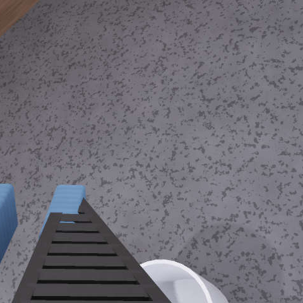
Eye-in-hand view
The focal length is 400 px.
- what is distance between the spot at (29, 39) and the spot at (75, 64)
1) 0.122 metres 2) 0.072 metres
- 1
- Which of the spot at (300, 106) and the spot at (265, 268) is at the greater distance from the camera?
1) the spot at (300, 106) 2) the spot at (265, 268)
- 1
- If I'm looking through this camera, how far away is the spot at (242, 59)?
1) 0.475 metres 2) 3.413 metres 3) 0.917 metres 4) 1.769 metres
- 1
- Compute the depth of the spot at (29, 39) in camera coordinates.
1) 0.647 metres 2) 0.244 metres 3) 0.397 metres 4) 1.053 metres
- 1
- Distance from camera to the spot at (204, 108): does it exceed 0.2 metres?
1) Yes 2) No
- 1
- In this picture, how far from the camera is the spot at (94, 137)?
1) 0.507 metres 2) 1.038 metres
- 1
